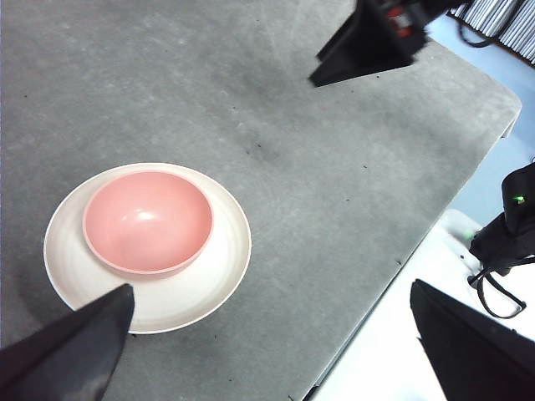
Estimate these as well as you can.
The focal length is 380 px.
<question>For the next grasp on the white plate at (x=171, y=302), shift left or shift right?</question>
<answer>left</answer>
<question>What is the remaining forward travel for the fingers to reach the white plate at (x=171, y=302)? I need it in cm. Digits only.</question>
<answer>19</answer>
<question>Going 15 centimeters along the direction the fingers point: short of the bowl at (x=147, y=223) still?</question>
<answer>yes</answer>
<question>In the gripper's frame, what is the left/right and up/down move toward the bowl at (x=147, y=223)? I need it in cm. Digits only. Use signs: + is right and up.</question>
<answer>-14, -10</answer>
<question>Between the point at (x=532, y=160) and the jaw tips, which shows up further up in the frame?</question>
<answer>the point at (x=532, y=160)</answer>
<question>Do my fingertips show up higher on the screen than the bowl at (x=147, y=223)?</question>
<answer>no</answer>
